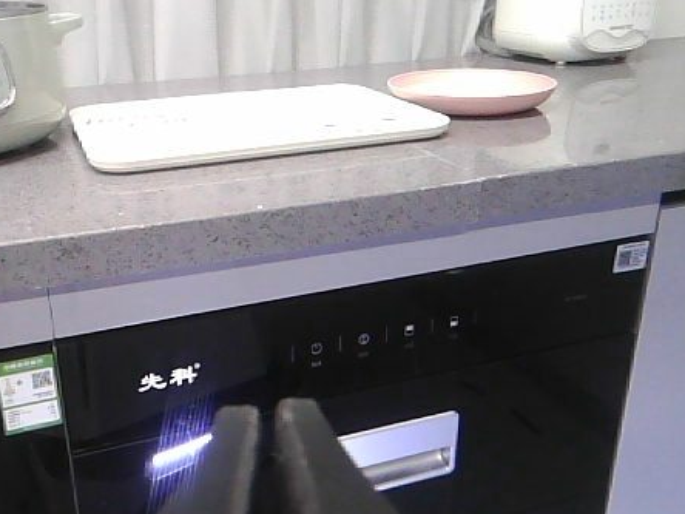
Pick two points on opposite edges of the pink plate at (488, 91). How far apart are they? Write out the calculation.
Actual size ≈ 17.8 cm
Opposite edges: (391, 91), (551, 91)
Size in pixels = 551 − 391 = 160 px
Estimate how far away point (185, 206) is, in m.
0.616
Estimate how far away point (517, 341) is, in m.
0.758
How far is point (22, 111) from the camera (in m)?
0.733
